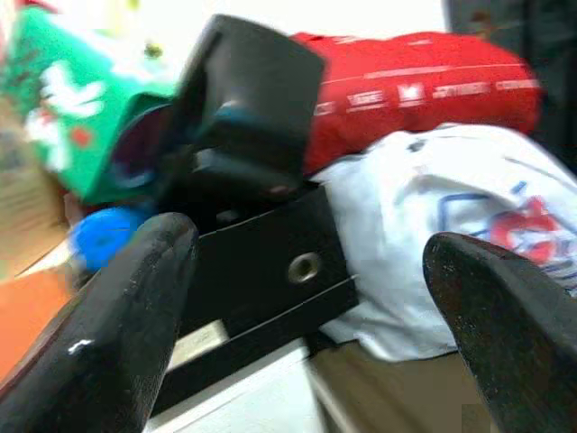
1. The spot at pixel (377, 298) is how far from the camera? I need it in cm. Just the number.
35.9
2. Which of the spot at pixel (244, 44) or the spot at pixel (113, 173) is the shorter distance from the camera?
spot at pixel (244, 44)
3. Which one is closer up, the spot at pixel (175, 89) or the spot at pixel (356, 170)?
spot at pixel (175, 89)
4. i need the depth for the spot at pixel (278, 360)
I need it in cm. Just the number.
32.5
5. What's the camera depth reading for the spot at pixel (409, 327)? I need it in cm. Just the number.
34.4
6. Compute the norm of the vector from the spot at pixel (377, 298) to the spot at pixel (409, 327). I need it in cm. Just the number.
3.9
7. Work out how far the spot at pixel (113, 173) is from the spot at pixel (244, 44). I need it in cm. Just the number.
16.0
